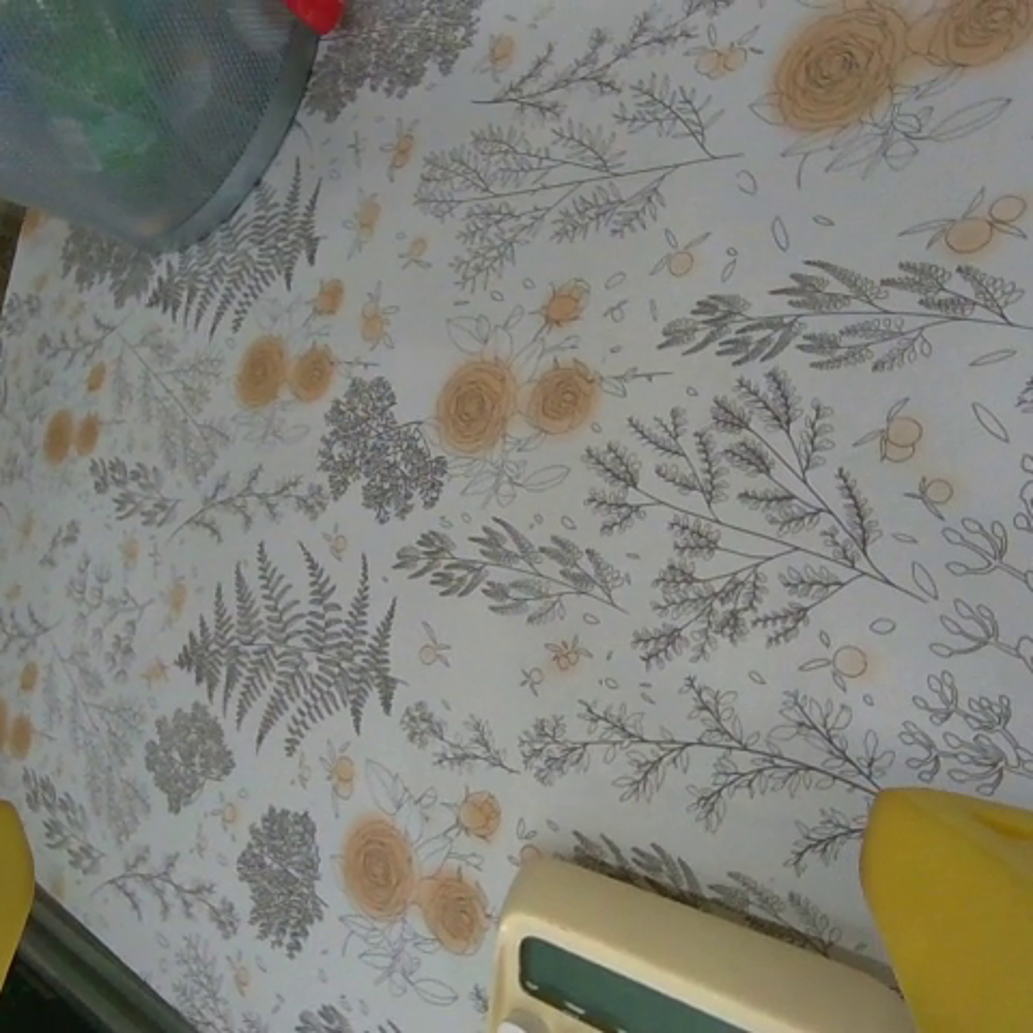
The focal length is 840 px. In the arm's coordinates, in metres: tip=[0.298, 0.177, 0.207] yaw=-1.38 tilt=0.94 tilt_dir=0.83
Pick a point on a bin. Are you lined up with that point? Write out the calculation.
Bin: pixel (65, 108)
Going straight down, the gripper lands at: (867, 771)
Offset right in the picture ≈ -0.281 m
Offset up in the picture ≈ 0.302 m
Picture right, in the arm's axes = (cos(yaw), sin(yaw)) = (cos(-1.38), sin(-1.38)) = (0.190, -0.982)
Picture up, in the arm's axes = (-sin(yaw), cos(yaw)) = (0.982, 0.190)
Move = offset right × picture right + offset up × picture up = -0.281 × (0.190, -0.982) + 0.302 × (0.982, 0.190) = (0.243, 0.333) m
Target = tip + move = (0.298, 0.177) + (0.243, 0.333) = (0.541, 0.510) m
Distance to move = √(0.243² + 0.333²) = 0.412 m
Lined up (within 0.02 m)? 0.412 ≥ 0.02, so no
